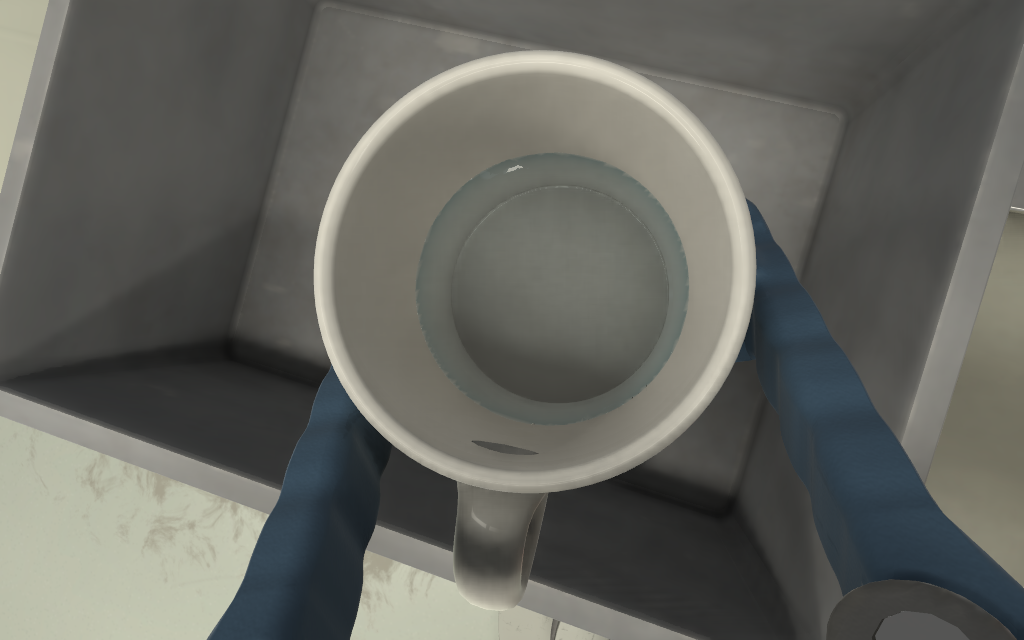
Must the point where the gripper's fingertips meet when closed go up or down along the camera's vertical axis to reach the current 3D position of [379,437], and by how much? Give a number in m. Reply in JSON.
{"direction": "down", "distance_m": 0.038}

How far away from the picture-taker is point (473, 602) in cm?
12.9

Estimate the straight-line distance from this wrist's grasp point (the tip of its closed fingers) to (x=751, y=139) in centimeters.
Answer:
27.8

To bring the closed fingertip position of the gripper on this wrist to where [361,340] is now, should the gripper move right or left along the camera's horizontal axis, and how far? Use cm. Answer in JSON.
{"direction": "left", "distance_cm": 4.3}

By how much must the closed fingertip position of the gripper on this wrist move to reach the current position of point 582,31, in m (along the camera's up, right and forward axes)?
(0.167, 0.031, 0.201)

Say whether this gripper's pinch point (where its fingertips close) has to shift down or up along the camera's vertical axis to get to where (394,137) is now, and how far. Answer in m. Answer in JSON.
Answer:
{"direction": "up", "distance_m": 0.023}

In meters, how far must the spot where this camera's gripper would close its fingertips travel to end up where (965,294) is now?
0.149

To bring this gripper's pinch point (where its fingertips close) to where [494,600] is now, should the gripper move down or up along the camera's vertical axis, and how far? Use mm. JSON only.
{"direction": "down", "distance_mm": 70}

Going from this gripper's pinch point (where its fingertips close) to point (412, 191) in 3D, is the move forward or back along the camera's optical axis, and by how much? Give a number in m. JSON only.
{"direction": "back", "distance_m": 0.038}

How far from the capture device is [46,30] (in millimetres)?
272

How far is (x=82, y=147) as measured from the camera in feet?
0.967

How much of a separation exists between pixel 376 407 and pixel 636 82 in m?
0.074

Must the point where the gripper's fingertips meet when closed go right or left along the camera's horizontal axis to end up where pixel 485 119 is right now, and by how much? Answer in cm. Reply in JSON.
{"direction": "left", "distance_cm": 1.8}

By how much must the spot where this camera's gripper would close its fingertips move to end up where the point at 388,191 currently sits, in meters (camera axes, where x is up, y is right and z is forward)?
(0.015, -0.039, -0.048)

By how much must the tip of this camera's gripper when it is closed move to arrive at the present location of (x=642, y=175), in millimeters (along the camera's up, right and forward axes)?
(23, 19, -31)

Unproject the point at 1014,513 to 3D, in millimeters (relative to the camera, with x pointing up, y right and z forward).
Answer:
(-117, 304, 368)

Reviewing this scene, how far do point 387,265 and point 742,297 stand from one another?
0.078 meters

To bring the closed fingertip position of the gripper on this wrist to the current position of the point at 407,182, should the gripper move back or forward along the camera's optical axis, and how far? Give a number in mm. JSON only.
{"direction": "back", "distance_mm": 43}

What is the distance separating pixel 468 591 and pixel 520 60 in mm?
104

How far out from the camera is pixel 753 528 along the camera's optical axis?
33.8cm
